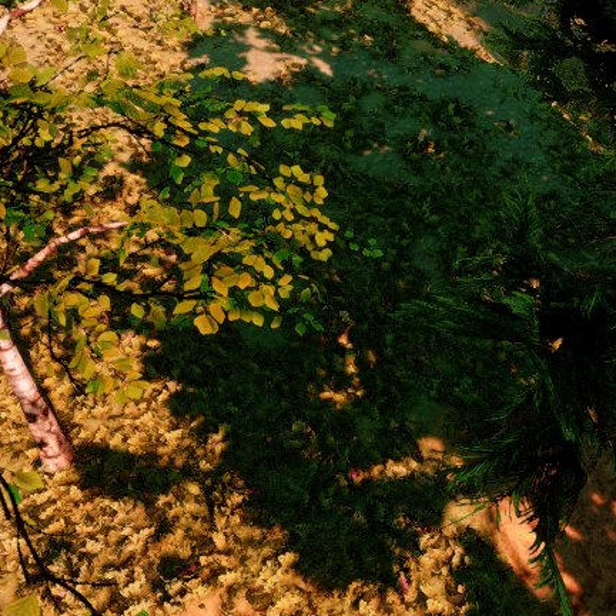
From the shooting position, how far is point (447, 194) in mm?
11263

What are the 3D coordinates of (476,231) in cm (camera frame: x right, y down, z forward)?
(403, -178, 1062)

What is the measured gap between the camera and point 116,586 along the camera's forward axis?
578 centimetres

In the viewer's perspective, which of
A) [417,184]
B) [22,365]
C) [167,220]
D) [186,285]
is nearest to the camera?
[186,285]

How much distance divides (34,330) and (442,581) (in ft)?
26.1

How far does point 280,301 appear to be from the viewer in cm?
936

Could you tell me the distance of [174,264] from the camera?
10.1m

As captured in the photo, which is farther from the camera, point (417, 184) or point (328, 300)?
point (417, 184)

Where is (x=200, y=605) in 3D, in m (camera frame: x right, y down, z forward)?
(-1.34, 3.76, 5.66)

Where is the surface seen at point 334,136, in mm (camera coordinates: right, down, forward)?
(755, -4498, 12363)

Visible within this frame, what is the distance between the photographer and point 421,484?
6758 mm

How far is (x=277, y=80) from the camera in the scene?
43.5 ft

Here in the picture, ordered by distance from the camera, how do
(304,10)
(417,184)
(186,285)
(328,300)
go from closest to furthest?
(186,285), (328,300), (417,184), (304,10)

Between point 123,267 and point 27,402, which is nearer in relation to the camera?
point 27,402

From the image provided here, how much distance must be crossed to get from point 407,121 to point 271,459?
9.81 metres

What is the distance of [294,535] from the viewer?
6160 millimetres

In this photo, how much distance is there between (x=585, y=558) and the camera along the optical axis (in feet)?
20.3

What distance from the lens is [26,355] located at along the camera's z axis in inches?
319

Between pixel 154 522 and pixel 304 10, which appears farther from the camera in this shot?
pixel 304 10

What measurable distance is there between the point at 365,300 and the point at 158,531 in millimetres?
5560

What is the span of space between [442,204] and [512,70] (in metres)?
5.94

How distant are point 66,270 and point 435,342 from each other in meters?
7.45

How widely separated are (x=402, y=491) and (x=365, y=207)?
6809 mm
